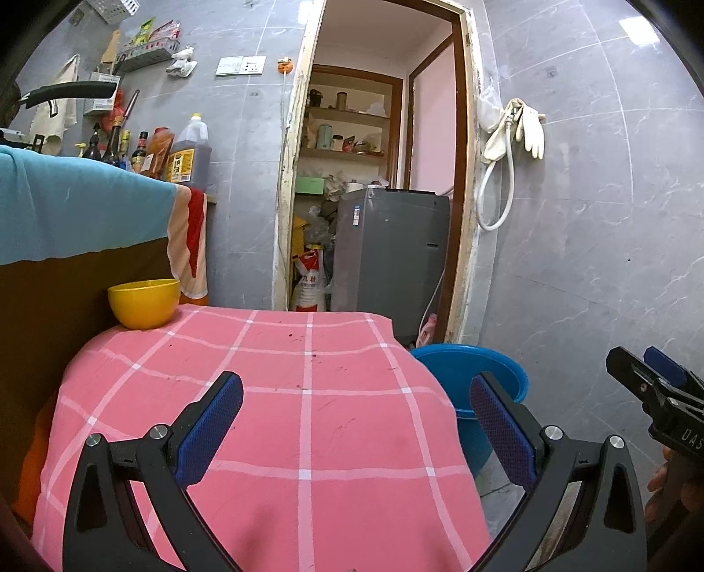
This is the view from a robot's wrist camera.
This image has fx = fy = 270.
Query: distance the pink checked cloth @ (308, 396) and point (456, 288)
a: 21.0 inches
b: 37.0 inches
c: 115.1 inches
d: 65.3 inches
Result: b
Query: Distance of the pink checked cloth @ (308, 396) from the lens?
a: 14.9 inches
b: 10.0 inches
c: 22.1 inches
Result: b
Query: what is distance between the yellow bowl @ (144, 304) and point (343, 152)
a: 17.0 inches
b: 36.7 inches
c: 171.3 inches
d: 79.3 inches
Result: d
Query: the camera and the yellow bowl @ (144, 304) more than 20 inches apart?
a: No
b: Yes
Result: a
